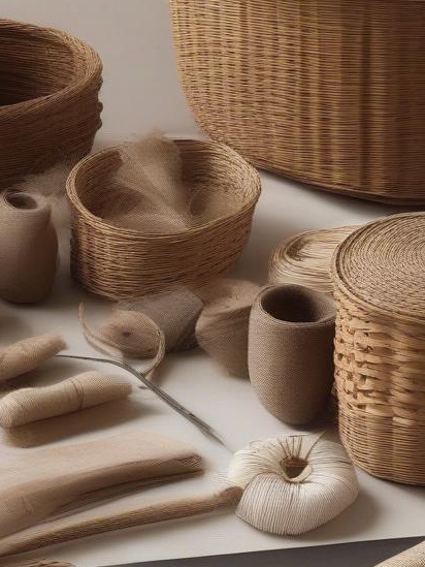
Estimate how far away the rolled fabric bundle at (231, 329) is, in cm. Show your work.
Edge pixels: (242, 280), (227, 375)
Actual span ≈ 4.5 cm
Span in pixels = √((242 - 227)² + (375 - 280)²) = 96 px
Focal length ≈ 2770 px
Distance = focal length · actual span / span in pixels = 2770 · 4.5 / 96 = 129.8 cm
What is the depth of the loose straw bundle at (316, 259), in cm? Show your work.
Edge pixels: (268, 282), (357, 225)
Actual span ≈ 5.1 cm
Span in pixels = √((357 - 268)² + (282 - 225)²) = 106 px
Distance = focal length · actual span / span in pixels = 2770 · 5.1 / 106 = 133.3 cm
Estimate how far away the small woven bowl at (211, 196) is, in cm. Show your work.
Edge pixels: (65, 194), (260, 194)
Actual span ≈ 9.6 cm
Span in pixels = 260 - 65 = 195 px
Distance = focal length · actual span / span in pixels = 2770 · 9.6 / 195 = 136.4 cm
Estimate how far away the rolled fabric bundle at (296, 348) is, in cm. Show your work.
Edge pixels: (296, 284), (291, 427)
Actual span ≈ 6.5 cm
Span in pixels = √((296 - 291)² + (427 - 284)²) = 143 px
Distance = focal length · actual span / span in pixels = 2770 · 6.5 / 143 = 125.9 cm
